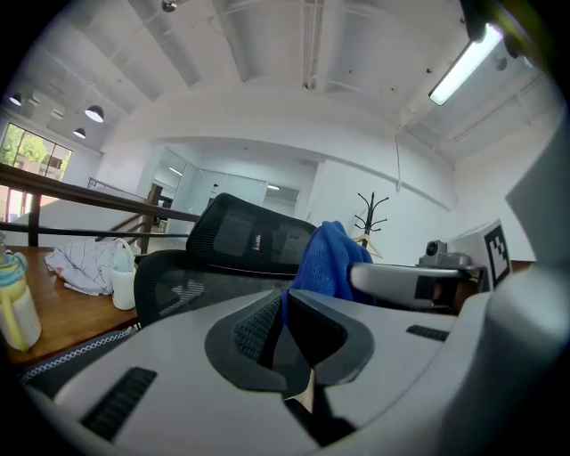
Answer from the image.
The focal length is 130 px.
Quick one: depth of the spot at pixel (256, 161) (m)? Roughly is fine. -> 3.18 m.
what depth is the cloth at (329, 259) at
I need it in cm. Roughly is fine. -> 12 cm.
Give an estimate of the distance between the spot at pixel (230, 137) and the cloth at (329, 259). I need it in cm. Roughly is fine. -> 213 cm.
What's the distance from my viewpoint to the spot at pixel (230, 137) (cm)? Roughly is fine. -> 163 cm.
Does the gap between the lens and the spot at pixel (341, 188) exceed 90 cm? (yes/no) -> Yes.
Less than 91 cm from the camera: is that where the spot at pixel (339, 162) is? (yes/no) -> No.
